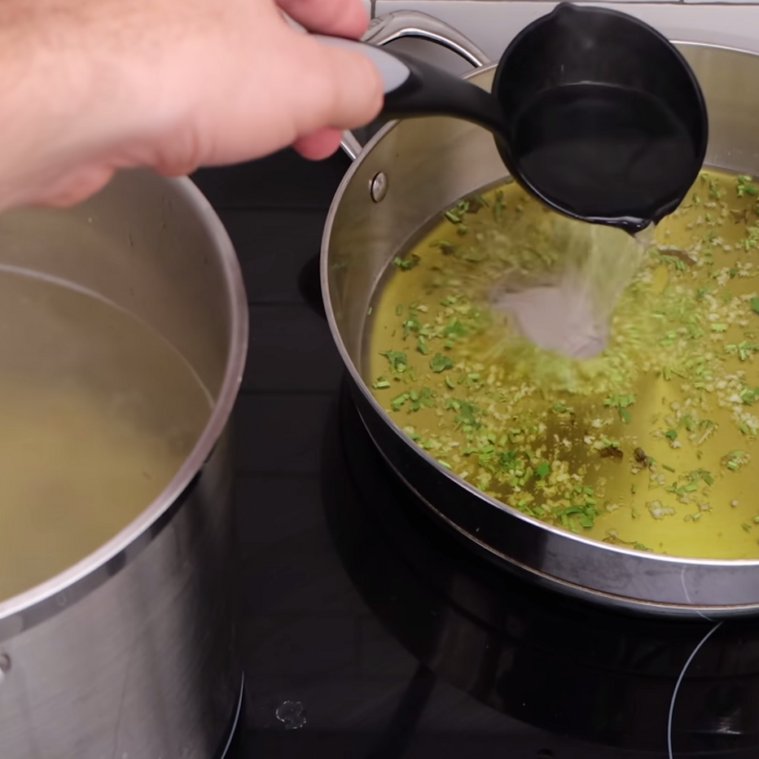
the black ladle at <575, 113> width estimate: 3.2 inches
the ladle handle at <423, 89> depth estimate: 25.4 inches
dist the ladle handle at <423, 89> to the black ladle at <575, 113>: 5.2 inches
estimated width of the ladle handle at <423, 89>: 0.7 inches
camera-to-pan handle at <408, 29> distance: 30.0 inches
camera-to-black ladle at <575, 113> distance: 30.2 inches
